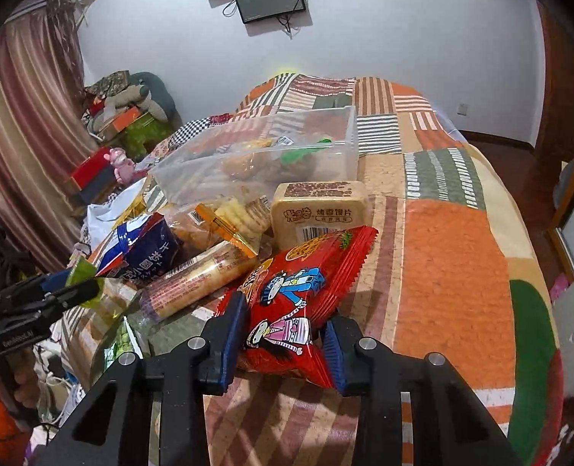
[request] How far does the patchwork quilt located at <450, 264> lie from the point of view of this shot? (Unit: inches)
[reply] I'd estimate 6.2 inches.
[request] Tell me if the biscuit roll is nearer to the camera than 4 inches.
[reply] no
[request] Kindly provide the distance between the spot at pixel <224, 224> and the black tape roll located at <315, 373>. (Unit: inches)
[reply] I can't answer that: there isn't a black tape roll in the photo.
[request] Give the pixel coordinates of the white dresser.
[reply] No white dresser in view, so I can't say.
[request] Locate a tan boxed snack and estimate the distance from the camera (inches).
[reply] <318, 214>, 6.9 inches
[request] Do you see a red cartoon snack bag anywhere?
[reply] yes
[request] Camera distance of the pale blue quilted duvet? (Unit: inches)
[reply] I don't see the pale blue quilted duvet anywhere in the frame.
